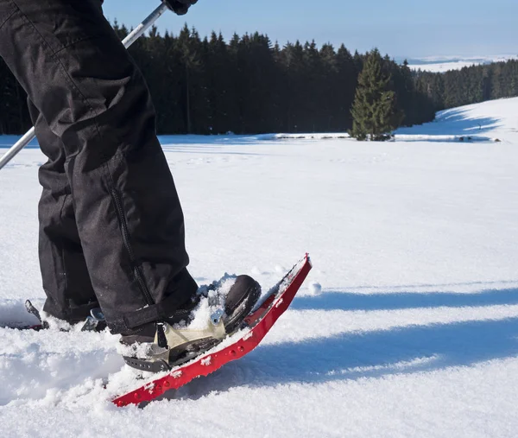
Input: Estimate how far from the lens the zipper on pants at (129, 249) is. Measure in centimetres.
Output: About 145.5 centimetres from the camera.
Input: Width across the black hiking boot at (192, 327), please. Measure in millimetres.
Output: It's about 96 millimetres across.
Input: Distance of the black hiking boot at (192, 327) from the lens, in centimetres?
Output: About 148.0 centimetres.
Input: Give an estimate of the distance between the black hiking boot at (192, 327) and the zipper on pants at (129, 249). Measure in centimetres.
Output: ~19.3 centimetres
